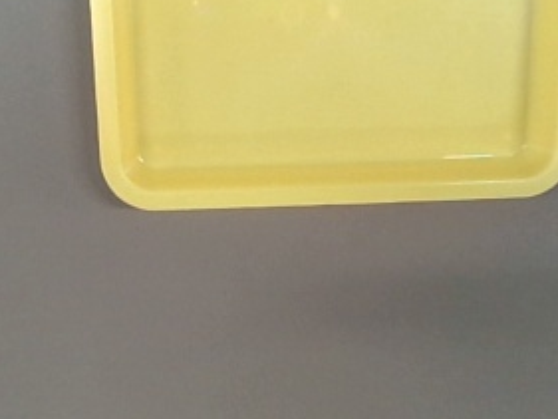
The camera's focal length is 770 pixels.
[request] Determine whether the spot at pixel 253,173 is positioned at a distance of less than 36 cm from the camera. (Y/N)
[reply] N
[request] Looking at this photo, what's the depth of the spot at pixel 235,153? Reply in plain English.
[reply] The camera sees the spot at pixel 235,153 at a depth of 56.1 cm.
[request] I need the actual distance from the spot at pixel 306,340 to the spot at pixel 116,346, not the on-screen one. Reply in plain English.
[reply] The direct distance between the spot at pixel 306,340 and the spot at pixel 116,346 works out to 14.7 cm.
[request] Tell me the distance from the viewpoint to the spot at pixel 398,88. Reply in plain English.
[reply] The z-distance from the camera to the spot at pixel 398,88 is 56.0 cm.
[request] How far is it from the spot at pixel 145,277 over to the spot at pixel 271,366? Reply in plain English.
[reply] Measured in 3D, the distance from the spot at pixel 145,277 to the spot at pixel 271,366 is 12.1 cm.
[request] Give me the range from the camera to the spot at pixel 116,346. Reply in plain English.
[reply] Measured from the camera, the spot at pixel 116,346 is 59.0 cm away.
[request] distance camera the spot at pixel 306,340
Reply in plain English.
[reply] The distance between the camera and the spot at pixel 306,340 comes out to 60.3 cm.
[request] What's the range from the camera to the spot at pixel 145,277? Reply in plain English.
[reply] The photo places the spot at pixel 145,277 at a depth of 57.8 cm.
